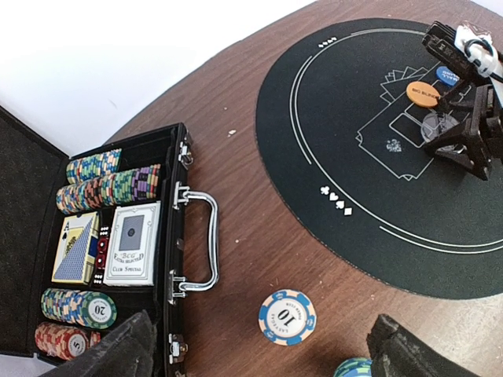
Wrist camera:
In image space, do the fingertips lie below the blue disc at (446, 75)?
Yep.
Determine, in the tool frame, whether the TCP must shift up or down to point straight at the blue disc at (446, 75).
Up.
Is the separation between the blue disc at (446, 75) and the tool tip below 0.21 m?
Nope.
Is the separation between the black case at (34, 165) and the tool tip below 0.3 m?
Nope.
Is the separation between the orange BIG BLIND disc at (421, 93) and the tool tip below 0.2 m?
Nope.
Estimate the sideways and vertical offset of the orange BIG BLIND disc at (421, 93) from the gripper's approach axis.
0.213 m right and 0.092 m up.
